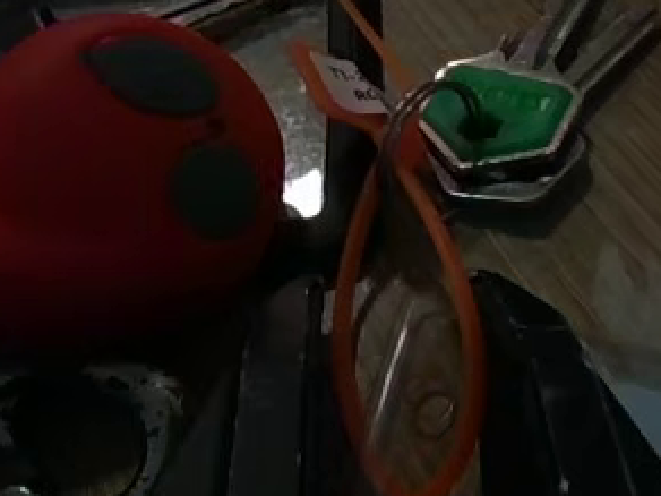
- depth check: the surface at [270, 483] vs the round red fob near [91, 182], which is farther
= round red fob near [91, 182]
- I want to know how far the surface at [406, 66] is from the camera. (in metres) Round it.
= 0.15
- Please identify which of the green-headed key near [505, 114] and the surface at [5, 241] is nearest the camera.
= surface at [5, 241]
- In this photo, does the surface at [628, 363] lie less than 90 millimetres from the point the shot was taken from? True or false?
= False.
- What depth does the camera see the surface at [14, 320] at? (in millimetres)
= 106
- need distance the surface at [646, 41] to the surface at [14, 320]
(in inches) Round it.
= 4
